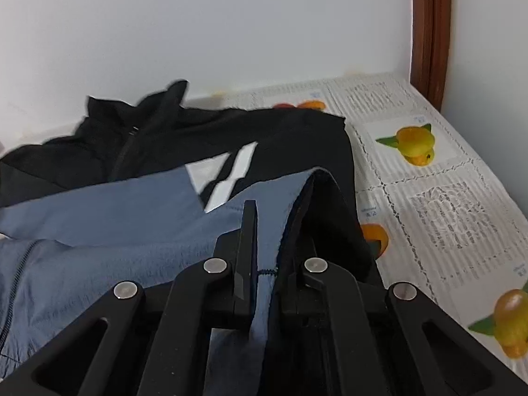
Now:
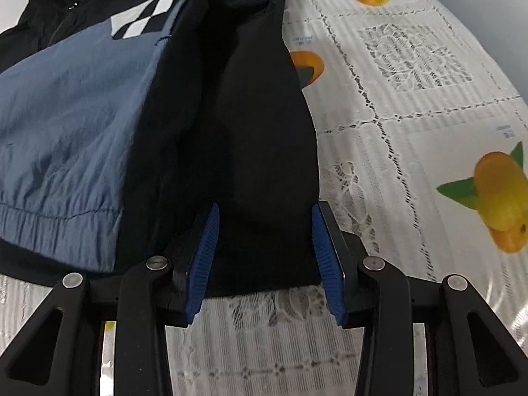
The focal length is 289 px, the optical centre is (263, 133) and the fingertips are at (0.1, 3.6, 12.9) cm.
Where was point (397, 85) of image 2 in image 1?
[442, 248]
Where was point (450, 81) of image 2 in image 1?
[480, 236]
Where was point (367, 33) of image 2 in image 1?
[418, 200]
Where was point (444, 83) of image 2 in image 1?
[476, 239]
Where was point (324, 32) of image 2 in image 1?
[385, 201]
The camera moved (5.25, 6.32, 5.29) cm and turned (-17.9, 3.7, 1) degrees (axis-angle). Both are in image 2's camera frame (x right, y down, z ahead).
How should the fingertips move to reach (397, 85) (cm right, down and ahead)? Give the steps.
Match in image 1: (442, 248)
Lens distortion: too large to triangulate
Depth: about 17.8 cm
Right of the camera: about 9.1 cm
Down from the camera: about -3.2 cm
From the fingertips = (right, down, depth) - fingertips = (9.1, -3.2, 17.8) - (0.1, 3.6, 12.9) = (9.0, -6.8, 4.9) cm
Would closing now pinch that exact spot? no
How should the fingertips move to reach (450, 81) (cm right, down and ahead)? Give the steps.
Match in image 1: (480, 236)
Lens distortion: too large to triangulate
Depth: about 17.5 cm
Right of the camera: about 13.6 cm
Down from the camera: about -3.8 cm
From the fingertips = (right, down, depth) - fingertips = (13.6, -3.8, 17.5) - (0.1, 3.6, 12.9) = (13.5, -7.4, 4.6) cm
Would closing now pinch that exact spot? no
